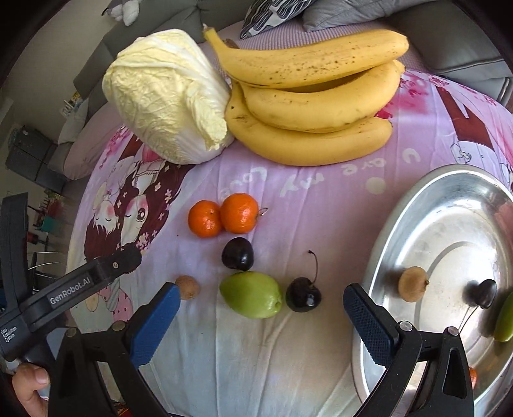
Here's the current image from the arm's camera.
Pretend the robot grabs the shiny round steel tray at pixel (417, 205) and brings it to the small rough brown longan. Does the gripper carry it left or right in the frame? Left.
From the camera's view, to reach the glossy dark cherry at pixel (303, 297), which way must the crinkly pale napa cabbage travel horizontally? Right.
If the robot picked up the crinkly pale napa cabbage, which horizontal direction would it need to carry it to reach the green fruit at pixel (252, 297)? Right.
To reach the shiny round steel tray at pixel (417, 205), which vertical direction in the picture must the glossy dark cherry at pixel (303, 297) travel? Up.
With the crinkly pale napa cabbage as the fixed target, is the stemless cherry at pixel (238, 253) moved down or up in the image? Up.
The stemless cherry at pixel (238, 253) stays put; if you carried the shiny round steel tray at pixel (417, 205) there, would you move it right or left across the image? Left.
